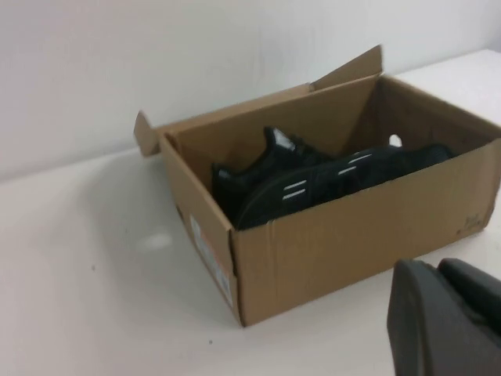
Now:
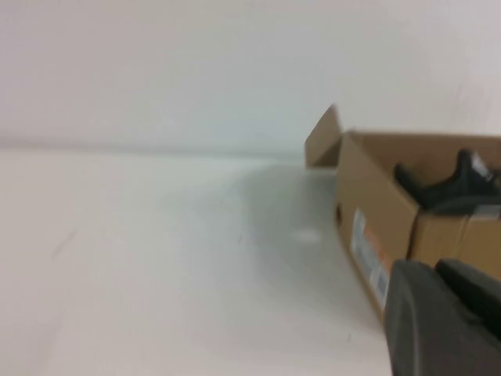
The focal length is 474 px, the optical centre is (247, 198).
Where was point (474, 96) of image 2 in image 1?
[277, 40]
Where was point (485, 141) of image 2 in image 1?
[287, 104]
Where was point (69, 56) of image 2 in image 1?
out of view
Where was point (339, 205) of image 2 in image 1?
[177, 205]
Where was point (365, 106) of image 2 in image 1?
[180, 77]
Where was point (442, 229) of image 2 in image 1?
[253, 238]
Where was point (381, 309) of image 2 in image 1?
[232, 304]
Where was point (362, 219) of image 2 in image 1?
[197, 224]
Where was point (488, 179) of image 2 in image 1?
[292, 150]
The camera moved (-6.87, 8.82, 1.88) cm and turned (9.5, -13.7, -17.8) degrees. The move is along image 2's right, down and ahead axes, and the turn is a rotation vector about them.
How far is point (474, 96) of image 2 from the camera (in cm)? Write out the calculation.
Same point in image 1: (277, 40)
Lens distortion: small
Without the rotation = (277, 40) rotated by (-9.5, 13.7, 17.8) degrees = (426, 151)
Disparity in y = 151 − 96 = 55 px
Pixels from centre = 151 − 198 = -47 px
Depth = (focal length × move down − pixels from centre × move ahead) / disparity = (474 × 8.82 − (-47) × 1.88) / 55 = (4180.68 − (-88.36)) / 55 = 4269.04 / 55 = 77.6 cm
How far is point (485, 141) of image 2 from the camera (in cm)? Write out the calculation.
Same point in image 1: (287, 104)
Lens distortion: small
Without the rotation = (287, 104) rotated by (-9.5, 13.7, 17.8) degrees = (419, 215)
Disparity in y = 215 − 141 = 74 px
Pixels from centre = 215 − 198 = 17 px
Depth = (focal length × move down − pixels from centre × move ahead) / disparity = (474 × 8.82 − 17 × 1.88) / 74 = (4180.68 − 31.96) / 74 = 4148.72 / 74 = 56.1 cm
